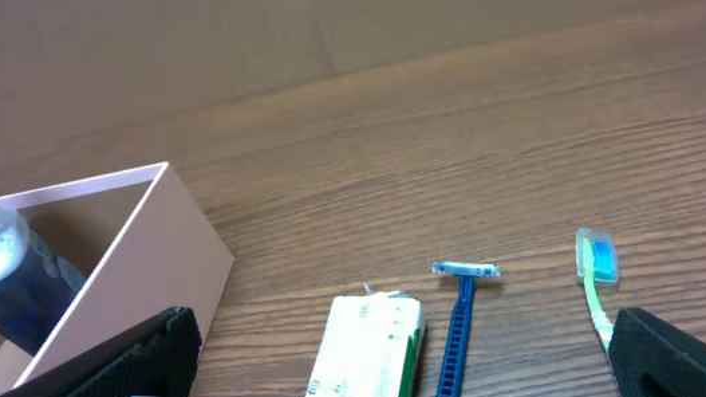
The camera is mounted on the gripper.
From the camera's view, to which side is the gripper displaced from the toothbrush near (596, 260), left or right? left
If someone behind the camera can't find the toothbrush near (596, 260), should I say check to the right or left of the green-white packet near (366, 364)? right
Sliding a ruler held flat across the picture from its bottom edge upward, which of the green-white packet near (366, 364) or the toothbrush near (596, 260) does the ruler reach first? the green-white packet
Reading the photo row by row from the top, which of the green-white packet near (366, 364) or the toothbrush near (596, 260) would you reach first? the toothbrush
